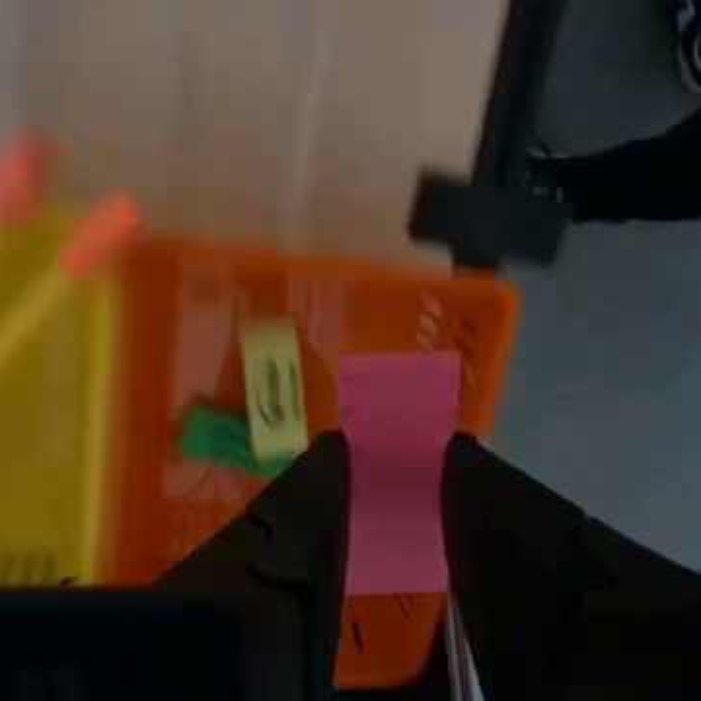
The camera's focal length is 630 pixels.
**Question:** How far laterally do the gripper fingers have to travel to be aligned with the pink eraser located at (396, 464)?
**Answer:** 1 mm left

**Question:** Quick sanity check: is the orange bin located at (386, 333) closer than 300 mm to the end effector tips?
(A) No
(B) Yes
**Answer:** (B) Yes

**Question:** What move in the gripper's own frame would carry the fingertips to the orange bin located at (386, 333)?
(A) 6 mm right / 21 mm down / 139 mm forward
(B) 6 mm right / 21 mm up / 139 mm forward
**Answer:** (A) 6 mm right / 21 mm down / 139 mm forward

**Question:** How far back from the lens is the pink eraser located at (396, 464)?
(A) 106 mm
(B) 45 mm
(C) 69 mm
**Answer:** (A) 106 mm

